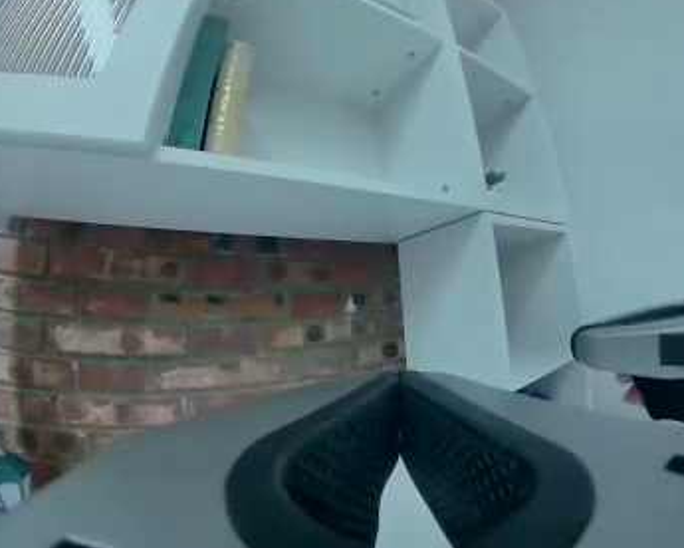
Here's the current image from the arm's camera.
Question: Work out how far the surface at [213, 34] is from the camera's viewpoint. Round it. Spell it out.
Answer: Thirteen inches

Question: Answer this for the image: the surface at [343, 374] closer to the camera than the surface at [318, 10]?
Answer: No

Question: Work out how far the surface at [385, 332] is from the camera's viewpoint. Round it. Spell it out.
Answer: Twenty-seven inches

